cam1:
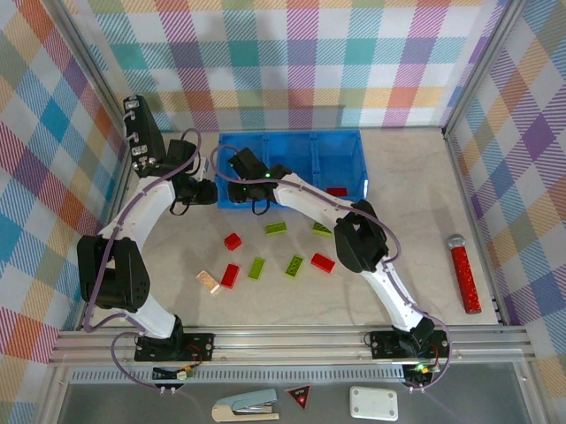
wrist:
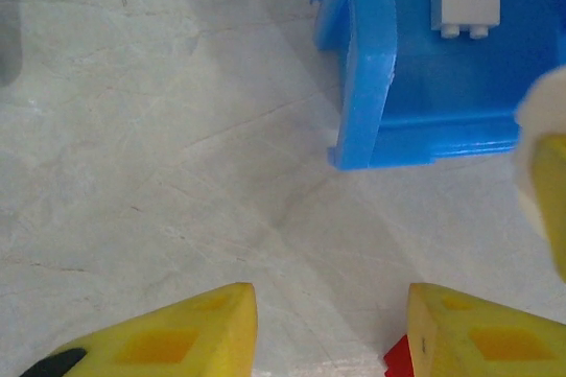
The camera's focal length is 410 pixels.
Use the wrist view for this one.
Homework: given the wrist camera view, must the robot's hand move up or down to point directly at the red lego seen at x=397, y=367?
Down

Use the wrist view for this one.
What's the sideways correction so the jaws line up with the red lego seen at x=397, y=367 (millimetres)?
35 millimeters right

